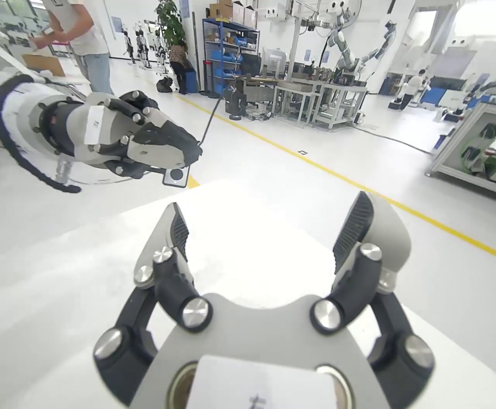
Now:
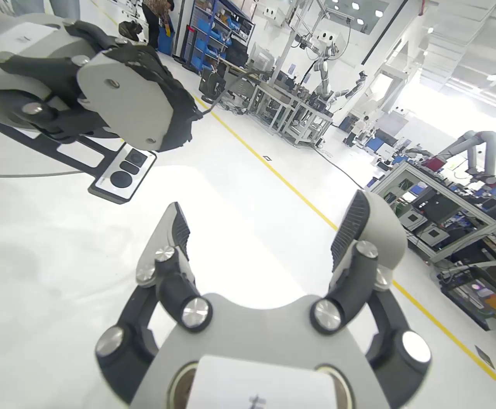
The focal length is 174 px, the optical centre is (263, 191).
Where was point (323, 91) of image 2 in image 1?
[346, 63]
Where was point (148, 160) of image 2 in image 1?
[184, 173]
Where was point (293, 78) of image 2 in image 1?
[311, 64]
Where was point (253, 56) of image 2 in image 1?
[265, 61]
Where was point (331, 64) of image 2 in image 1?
[348, 31]
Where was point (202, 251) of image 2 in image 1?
[248, 244]
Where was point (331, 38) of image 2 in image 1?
[342, 4]
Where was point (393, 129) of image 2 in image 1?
[456, 69]
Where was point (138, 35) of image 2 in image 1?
[171, 86]
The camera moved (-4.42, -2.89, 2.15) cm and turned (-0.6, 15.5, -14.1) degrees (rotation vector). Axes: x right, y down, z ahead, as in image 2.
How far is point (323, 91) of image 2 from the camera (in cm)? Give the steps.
In image 1: (346, 63)
Lens distortion: small
Without the rotation = (346, 63) rotated by (0.6, -15.5, 14.1) degrees = (320, 90)
Disparity in x = 320 - 323 = -3 px, too small to triangulate
Depth ≈ 341.1 cm
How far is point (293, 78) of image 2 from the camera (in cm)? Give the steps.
In image 1: (311, 64)
Lens distortion: small
Without the rotation = (311, 64) rotated by (0.6, -15.5, 14.1) degrees = (291, 78)
Disparity in x = 291 - 293 = -2 px, too small to triangulate
Depth ≈ 432.8 cm
